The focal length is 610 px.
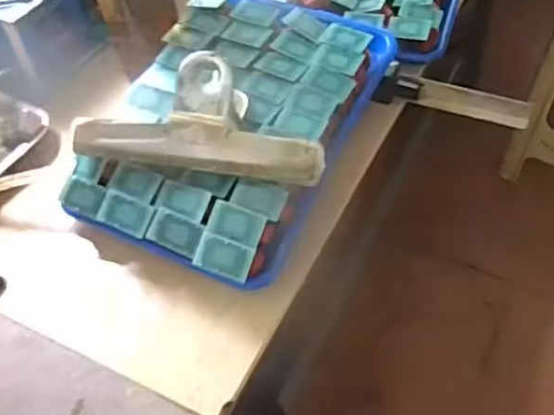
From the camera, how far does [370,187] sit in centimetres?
130.6

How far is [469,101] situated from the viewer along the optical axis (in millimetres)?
676

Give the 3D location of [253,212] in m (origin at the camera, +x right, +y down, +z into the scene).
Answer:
(-0.021, 0.004, 0.548)

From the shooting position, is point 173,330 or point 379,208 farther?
point 379,208

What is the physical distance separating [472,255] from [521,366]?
0.267 metres

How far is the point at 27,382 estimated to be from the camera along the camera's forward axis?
53.5cm

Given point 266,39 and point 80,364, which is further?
point 266,39

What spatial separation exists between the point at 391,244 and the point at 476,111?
2.311ft

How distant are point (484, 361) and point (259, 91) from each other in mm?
864

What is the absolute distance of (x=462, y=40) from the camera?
1606 mm

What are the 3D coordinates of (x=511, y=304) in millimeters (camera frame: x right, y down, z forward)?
(508, 210, 1304)

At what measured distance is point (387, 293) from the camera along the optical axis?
129.4cm

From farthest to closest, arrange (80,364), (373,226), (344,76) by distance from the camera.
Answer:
(373,226) → (344,76) → (80,364)

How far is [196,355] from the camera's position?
1.764ft

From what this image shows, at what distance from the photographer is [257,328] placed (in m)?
0.550

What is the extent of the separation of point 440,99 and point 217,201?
0.299 metres

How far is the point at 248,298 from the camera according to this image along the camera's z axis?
566 millimetres

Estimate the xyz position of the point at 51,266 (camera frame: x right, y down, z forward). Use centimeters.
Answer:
(-21.4, 5.6, 60.8)

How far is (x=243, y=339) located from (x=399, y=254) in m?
0.876

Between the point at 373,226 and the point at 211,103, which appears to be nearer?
the point at 211,103

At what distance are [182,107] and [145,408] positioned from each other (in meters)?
0.262

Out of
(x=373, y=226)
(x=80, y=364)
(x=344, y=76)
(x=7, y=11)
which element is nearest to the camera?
(x=80, y=364)

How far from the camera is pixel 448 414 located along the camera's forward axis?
3.903ft
